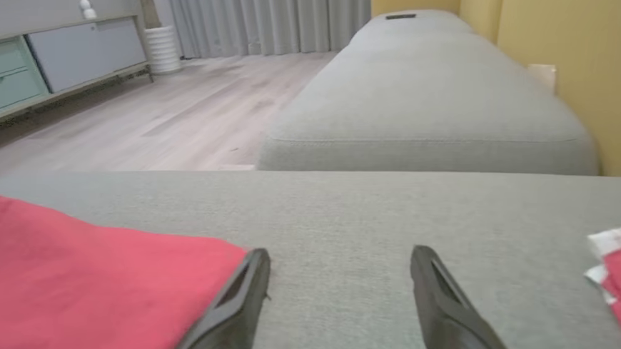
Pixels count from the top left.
If I'm looking through this camera, how far away is point (x=523, y=335) (meters)?
0.16 metres
If I'm looking through this camera, how far away is point (x=270, y=76) (meters)?
2.82 metres
If I'm looking through this camera, how far away is point (x=243, y=18) (meters)?
3.78 metres
If I'm looking through this camera, how far away is point (x=393, y=6) (meters)?
2.65 metres
If I'm looking through this camera, how far away is point (x=267, y=38) (meters)?
3.80 metres
If I'm looking through this camera, how far away is point (x=146, y=69) (meters)?
3.07 metres
What depth does the camera see point (x=310, y=129) at (meters)?
0.61 metres
